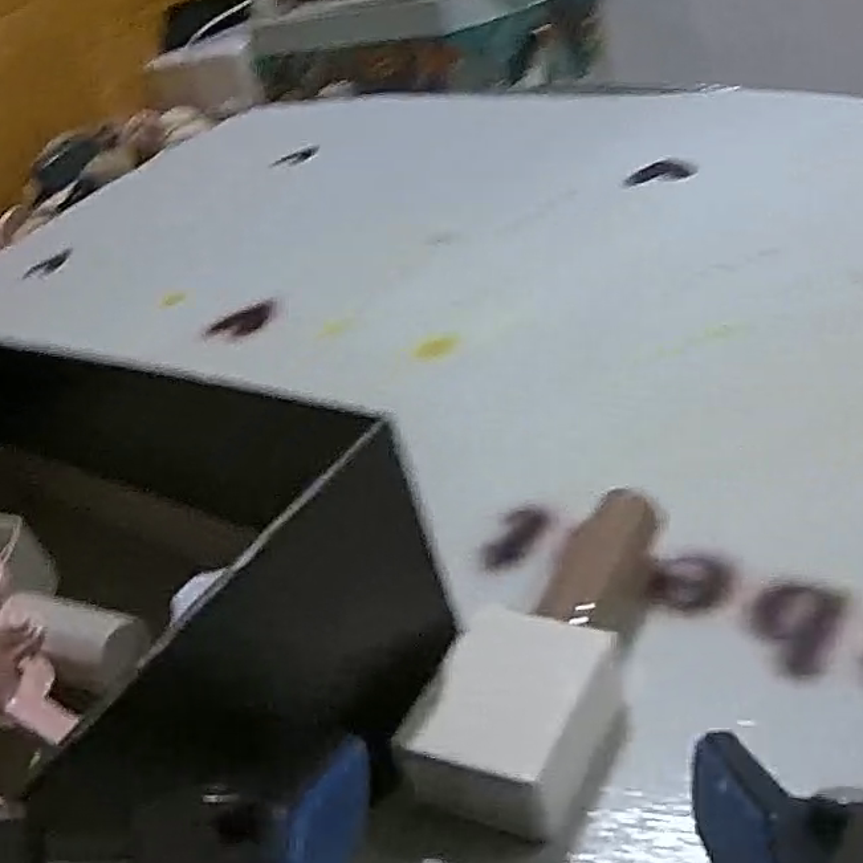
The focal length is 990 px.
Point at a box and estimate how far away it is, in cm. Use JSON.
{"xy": [277, 636], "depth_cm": 16.0}
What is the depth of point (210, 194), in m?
0.553
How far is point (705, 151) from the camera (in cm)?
44.8
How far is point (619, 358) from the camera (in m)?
0.315
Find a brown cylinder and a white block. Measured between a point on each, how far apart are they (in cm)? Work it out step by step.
Brown cylinder: pixel (602, 557), depth ~ 21.9 cm
White block: pixel (516, 743), depth ~ 17.8 cm
Offset across the image ~ 3.7 cm
Depth offset = 21.9 - 17.8 = 4.1 cm
Straight-line distance = sqrt(offset across the image**2 + depth offset**2) = sqrt(3.7**2 + 4.1**2) = 5.5 cm
